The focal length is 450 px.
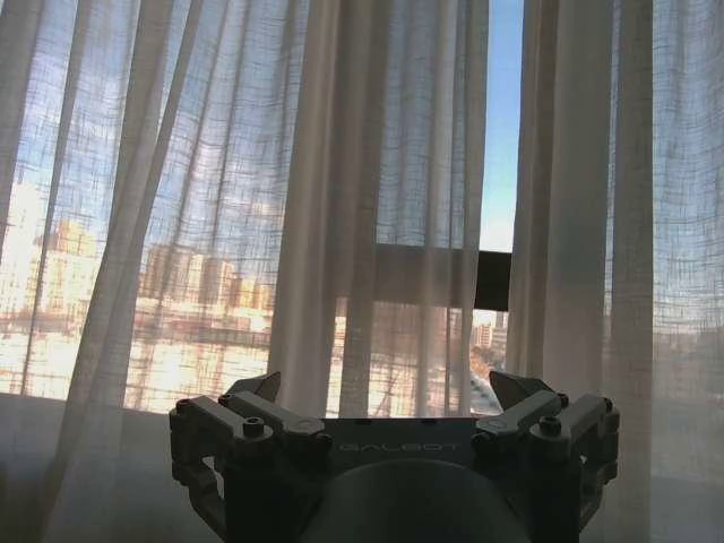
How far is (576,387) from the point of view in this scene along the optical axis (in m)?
0.56

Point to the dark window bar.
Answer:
[493, 264]

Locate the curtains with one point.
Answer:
[373, 192]
